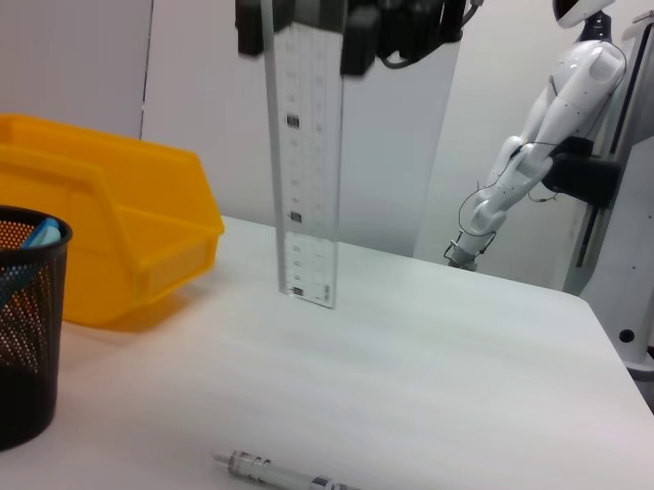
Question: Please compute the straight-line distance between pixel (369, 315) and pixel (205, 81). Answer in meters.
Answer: 0.438

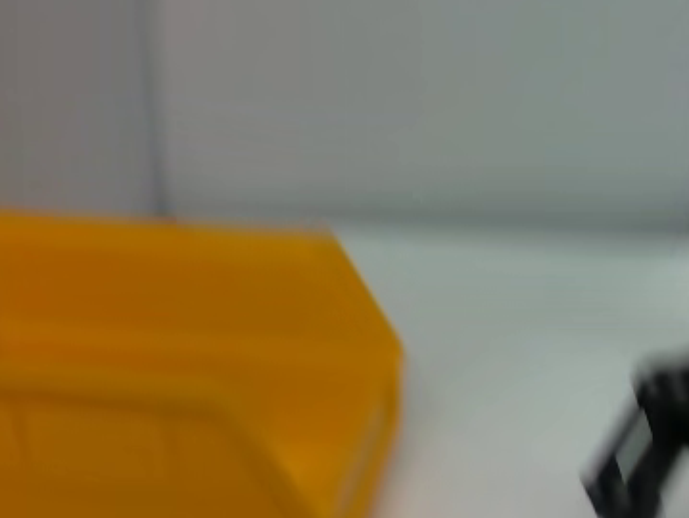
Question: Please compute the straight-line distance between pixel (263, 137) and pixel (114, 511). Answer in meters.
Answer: 0.441

